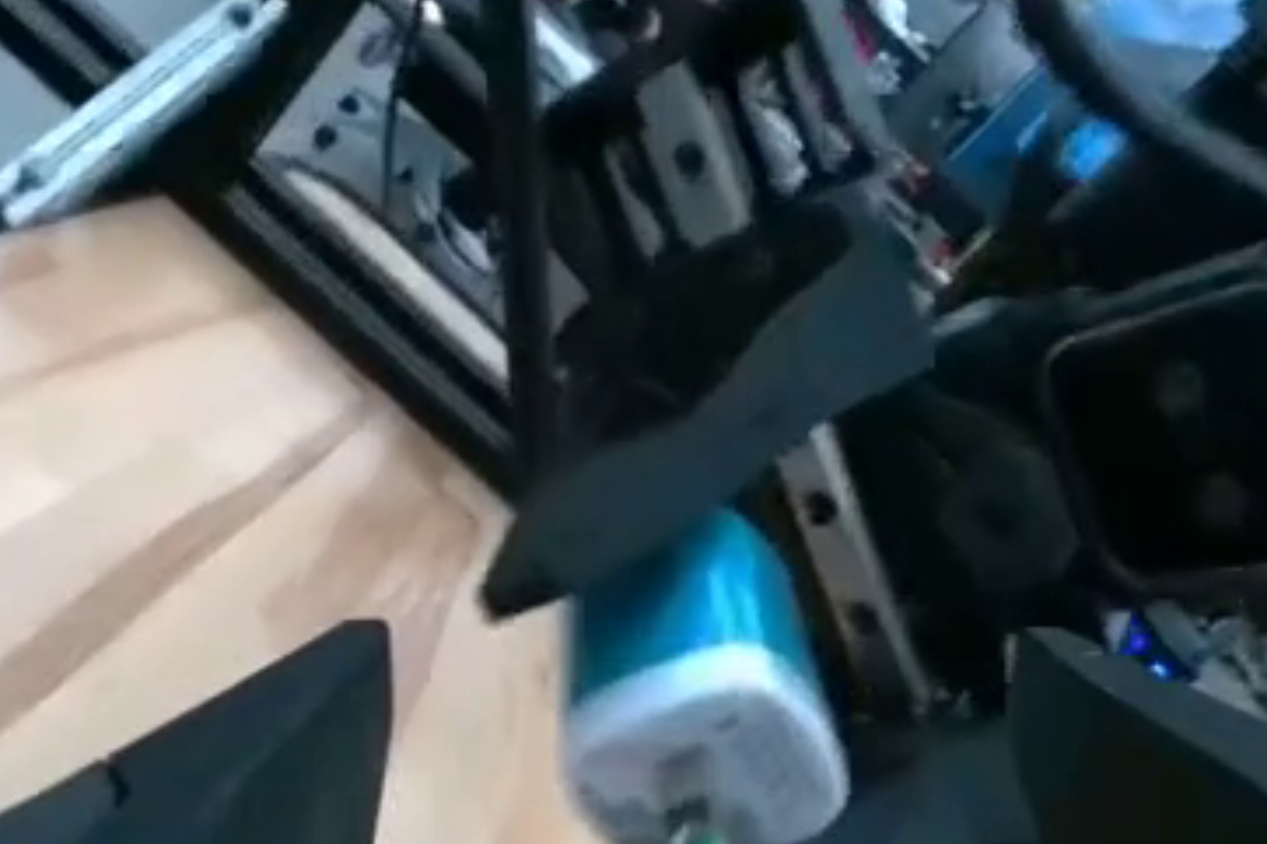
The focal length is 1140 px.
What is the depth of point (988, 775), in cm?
16.7
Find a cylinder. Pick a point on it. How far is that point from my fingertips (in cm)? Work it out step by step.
Where the fingertips would meet: at (712, 675), depth ≈ 10.9 cm
Cylinder: at (684, 702), depth ≈ 12.6 cm
Ahead = object depth - fingertip depth = 12.6 - 10.9 = 1.7 cm
Right of the fingertips ≈ -0.1 cm
Down from the fingertips ≈ 0.6 cm
Straight-line distance = sqrt(ahead^2 + right^2 + down^2) = sqrt(1.7^2 + (-0.1)^2 + 0.6^2) = 1.8 cm
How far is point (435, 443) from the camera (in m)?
0.560
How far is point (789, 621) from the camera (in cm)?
14.6
